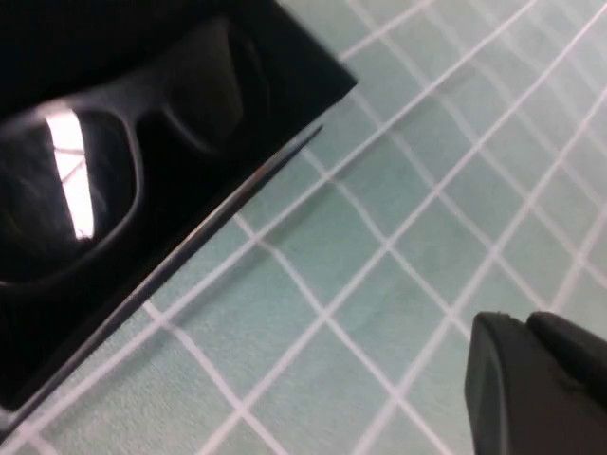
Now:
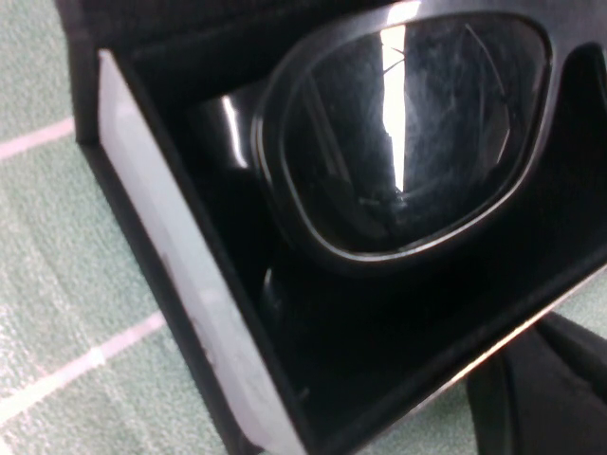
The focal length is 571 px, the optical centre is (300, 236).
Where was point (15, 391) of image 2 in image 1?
out of view
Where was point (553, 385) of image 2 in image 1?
on the gripper
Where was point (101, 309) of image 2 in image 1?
out of view
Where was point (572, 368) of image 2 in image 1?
on the gripper
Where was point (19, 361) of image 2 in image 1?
out of view
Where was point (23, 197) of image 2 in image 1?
out of view
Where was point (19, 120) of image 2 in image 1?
out of view
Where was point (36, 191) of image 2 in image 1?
out of view
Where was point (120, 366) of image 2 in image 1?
out of view
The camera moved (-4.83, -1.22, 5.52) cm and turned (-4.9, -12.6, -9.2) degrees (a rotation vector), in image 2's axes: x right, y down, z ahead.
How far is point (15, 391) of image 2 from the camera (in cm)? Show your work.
Same point in image 1: out of view, so can't triangulate
Depth by eye ≈ 9.5 cm
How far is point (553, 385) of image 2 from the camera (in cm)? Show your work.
Same point in image 1: it moves with the camera, so can't triangulate
Depth by eye ≈ 8.4 cm
